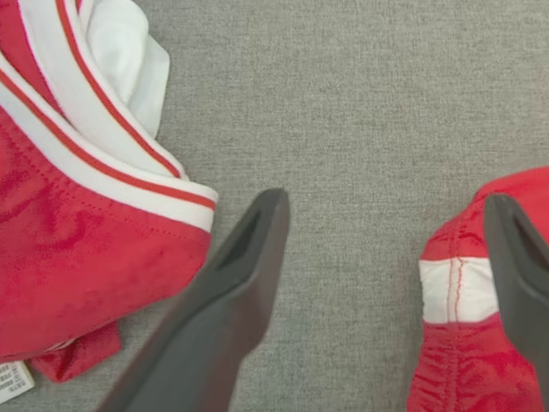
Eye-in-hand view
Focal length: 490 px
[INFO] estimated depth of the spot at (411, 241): 202 millimetres
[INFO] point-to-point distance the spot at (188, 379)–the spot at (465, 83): 204 millimetres
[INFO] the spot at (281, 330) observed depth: 200 millimetres
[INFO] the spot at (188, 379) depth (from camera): 70 millimetres
